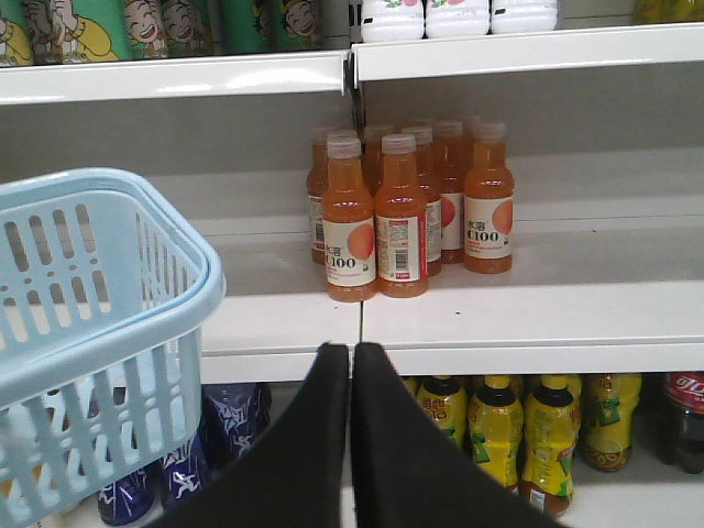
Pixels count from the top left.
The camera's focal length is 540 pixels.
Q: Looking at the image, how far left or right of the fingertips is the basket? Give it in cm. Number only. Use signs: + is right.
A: -19.4
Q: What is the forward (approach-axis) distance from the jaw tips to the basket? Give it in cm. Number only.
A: 31.5
